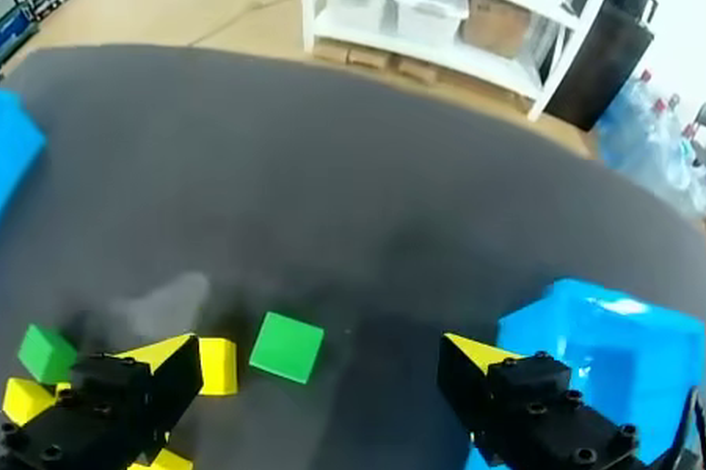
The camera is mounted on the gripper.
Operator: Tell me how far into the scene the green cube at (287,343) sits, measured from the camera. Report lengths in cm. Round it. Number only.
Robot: 15
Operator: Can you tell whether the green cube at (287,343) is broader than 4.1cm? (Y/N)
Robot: N.
